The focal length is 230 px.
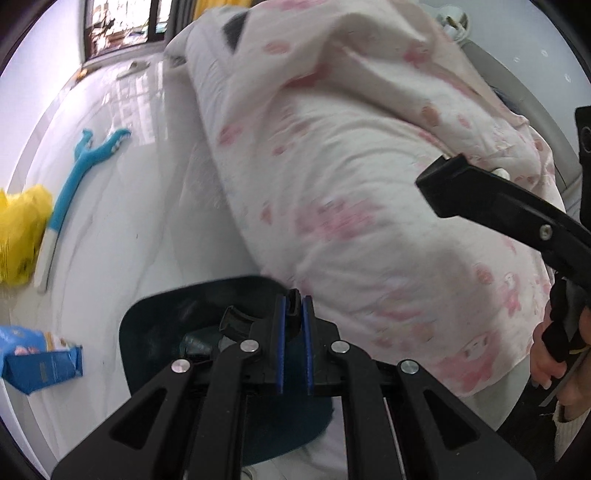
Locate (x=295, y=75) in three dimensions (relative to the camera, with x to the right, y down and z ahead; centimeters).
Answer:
(0.1, -17.7, 18.9)

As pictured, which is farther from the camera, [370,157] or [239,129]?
[239,129]

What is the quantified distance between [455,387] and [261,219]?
27.3cm

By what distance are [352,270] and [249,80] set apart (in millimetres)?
211

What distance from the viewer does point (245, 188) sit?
0.277m

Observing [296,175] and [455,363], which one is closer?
[455,363]

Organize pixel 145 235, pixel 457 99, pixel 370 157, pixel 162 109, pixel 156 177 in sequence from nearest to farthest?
pixel 370 157, pixel 457 99, pixel 145 235, pixel 156 177, pixel 162 109

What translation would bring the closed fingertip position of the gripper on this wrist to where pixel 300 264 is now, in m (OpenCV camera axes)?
(0.007, -0.014, 0.105)

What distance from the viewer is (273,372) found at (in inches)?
2.76

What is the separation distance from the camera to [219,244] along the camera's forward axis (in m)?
0.556

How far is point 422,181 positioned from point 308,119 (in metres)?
0.165

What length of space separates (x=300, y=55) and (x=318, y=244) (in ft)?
0.622

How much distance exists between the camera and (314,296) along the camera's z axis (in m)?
0.229

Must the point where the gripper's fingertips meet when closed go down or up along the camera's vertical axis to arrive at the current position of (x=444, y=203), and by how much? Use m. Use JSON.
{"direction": "up", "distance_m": 0.050}

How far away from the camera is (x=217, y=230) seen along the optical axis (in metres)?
0.571

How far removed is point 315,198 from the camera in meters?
0.201

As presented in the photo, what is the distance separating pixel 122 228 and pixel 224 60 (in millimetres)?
488

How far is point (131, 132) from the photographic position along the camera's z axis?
2.033ft

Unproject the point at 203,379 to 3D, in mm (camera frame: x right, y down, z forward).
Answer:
(-32, 47, 65)

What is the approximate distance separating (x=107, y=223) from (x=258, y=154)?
533 millimetres

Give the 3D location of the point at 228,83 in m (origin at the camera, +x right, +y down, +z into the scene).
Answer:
(-0.070, -0.174, 0.193)

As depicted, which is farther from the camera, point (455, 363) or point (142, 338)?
point (142, 338)

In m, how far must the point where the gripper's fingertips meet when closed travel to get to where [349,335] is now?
0.092

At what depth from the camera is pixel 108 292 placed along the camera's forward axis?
0.410m

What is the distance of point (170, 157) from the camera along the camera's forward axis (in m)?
0.628

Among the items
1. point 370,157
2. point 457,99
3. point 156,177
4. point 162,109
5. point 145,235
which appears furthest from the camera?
point 162,109

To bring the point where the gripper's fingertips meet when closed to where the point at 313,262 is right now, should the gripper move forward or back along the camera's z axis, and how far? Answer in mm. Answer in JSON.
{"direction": "forward", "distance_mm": 85}
